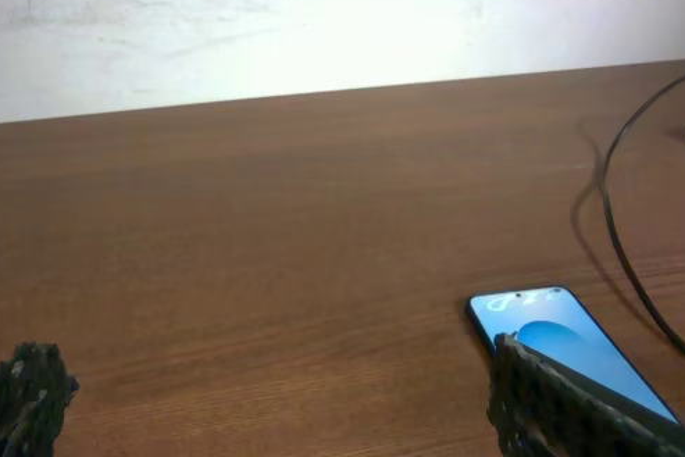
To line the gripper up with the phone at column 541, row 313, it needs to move 0.173 m to the right.
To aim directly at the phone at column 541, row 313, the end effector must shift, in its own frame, down.
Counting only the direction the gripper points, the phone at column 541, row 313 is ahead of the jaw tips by 0.166 m.
